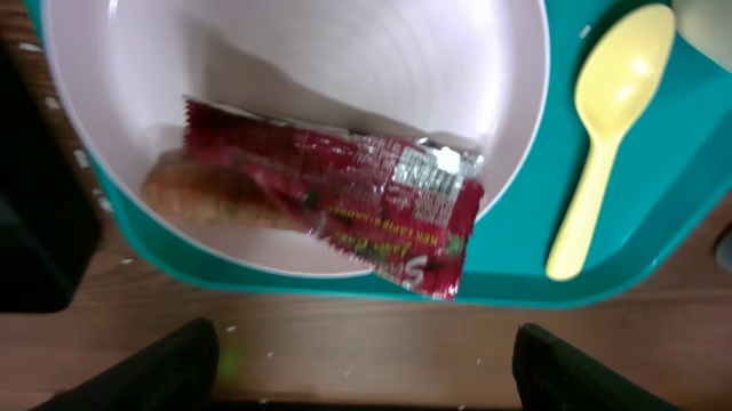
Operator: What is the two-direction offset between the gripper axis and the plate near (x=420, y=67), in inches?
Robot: The sideways and vertical offset from the gripper's axis to the plate near (x=420, y=67) is 0.9 in right and 2.2 in up.
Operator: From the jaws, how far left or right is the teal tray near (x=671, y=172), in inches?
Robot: The lateral shift required before the jaws line up with the teal tray near (x=671, y=172) is 6.2 in right.
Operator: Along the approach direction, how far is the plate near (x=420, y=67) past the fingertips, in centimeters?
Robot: The gripper's remaining advance to be level with the plate near (x=420, y=67) is 9.0 cm.
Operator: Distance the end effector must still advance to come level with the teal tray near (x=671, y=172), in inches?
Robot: The approach-axis offset between the TCP and the teal tray near (x=671, y=172) is 4.2 in.
